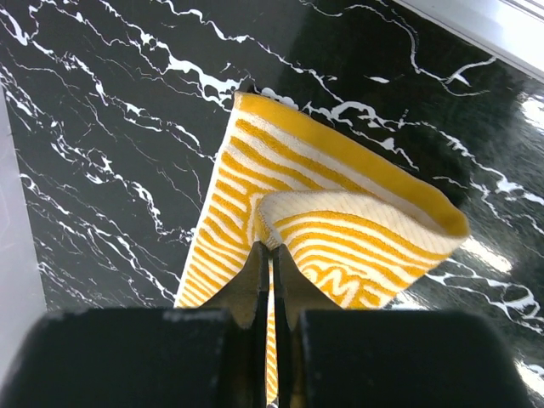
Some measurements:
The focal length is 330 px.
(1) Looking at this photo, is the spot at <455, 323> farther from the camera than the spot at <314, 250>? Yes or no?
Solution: no
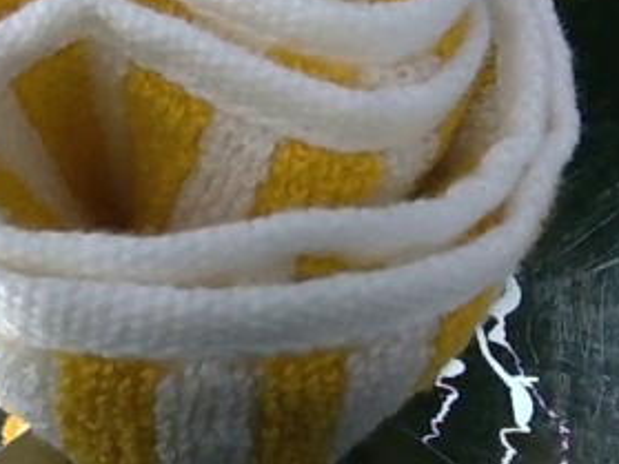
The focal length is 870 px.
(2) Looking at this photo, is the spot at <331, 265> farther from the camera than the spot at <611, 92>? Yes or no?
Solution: no
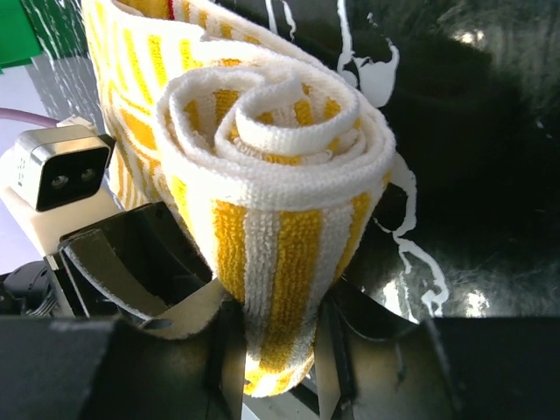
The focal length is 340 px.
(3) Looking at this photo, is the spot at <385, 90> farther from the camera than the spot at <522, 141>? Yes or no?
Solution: yes
